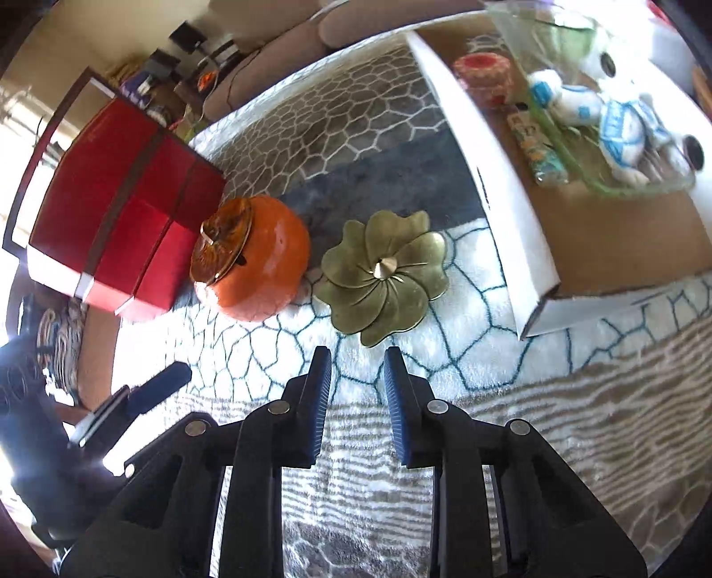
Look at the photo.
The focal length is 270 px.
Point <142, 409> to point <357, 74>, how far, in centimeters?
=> 43 cm
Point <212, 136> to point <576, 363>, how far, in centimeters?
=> 69 cm
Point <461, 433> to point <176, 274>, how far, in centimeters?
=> 33 cm
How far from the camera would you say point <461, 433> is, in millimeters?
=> 65 mm
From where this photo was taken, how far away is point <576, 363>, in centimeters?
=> 9 cm
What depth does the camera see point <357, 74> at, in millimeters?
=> 288 mm
